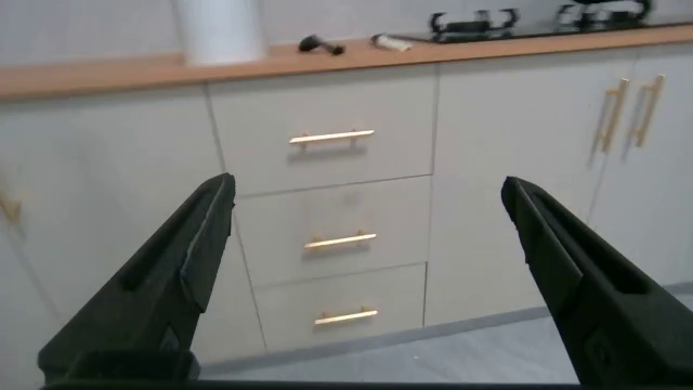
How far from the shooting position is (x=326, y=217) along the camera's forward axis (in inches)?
29.54

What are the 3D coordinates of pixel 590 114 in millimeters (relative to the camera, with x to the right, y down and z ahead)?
(521, -166, 741)

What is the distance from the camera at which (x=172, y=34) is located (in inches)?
40.86

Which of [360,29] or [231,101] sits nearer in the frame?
[231,101]

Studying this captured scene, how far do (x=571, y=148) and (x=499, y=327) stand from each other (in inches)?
20.61

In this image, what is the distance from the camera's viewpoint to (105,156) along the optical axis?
2.022 ft

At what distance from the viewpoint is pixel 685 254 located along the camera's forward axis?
1015 mm

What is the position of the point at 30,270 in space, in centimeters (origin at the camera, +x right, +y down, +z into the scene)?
(-61.8, 15.3, 69.8)

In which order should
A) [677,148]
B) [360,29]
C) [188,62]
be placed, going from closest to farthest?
[188,62]
[677,148]
[360,29]

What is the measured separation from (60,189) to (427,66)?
0.693 metres

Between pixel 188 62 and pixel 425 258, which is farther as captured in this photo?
pixel 425 258

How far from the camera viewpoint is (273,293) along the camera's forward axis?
0.822 meters

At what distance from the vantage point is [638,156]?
2.668ft

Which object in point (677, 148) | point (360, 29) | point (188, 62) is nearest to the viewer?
point (188, 62)

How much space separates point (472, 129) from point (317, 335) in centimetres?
62.8

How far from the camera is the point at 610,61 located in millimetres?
691

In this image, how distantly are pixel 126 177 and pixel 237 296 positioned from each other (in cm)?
35.0

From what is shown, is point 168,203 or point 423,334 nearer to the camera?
point 168,203

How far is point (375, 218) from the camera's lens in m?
0.773

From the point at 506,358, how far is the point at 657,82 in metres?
0.720

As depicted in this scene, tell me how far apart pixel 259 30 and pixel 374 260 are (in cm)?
53.5

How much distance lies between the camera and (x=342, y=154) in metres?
0.690

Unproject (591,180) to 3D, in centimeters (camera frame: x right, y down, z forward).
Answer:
(58.3, -3.0, 82.5)
